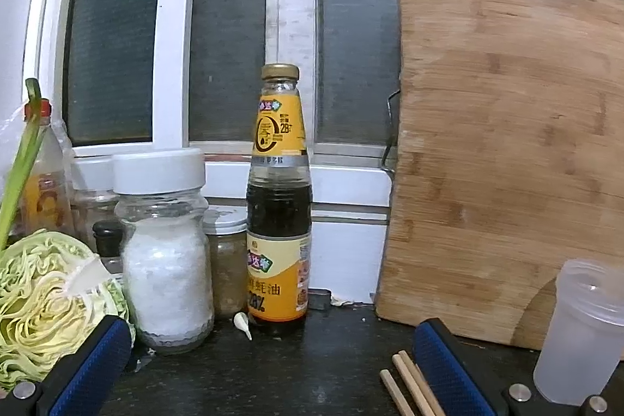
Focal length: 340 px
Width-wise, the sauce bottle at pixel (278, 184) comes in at 5.5 cm.
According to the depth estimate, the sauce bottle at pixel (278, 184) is 27.3 cm from the camera.
